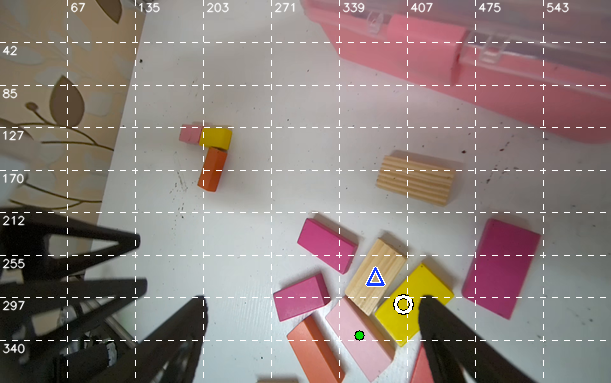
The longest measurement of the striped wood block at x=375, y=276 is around 6.1 centimetres.
